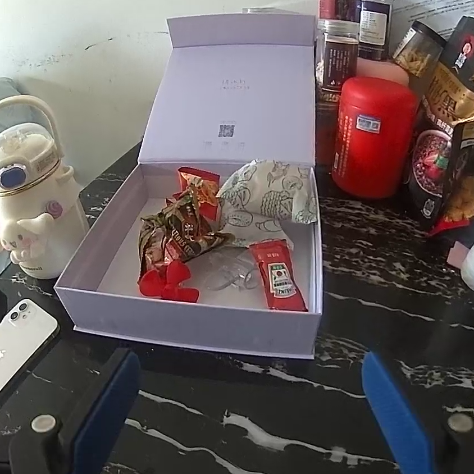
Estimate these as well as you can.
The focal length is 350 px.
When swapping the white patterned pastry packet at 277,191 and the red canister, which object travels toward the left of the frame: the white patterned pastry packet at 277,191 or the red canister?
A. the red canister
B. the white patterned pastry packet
A
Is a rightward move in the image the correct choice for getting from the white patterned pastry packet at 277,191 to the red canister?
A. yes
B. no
A
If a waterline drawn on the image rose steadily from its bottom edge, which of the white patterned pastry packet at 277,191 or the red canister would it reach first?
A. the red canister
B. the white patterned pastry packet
B
